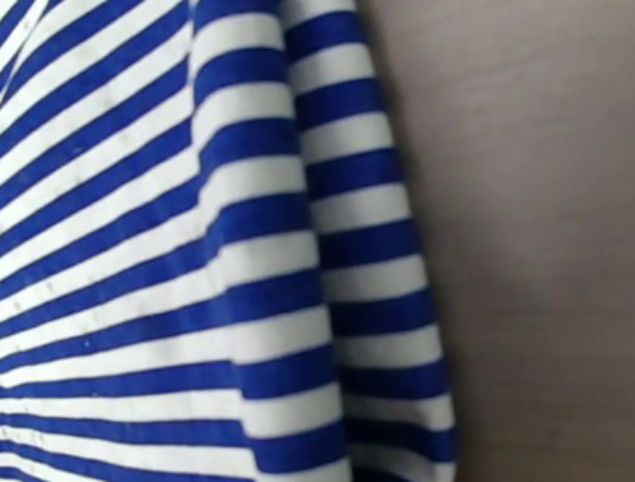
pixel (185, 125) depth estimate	10.3 cm
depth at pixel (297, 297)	7.4 cm
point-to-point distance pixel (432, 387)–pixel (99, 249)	7.6 cm
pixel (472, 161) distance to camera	7.6 cm
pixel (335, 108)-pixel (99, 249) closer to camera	pixel (335, 108)
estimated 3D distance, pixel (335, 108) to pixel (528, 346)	3.9 cm
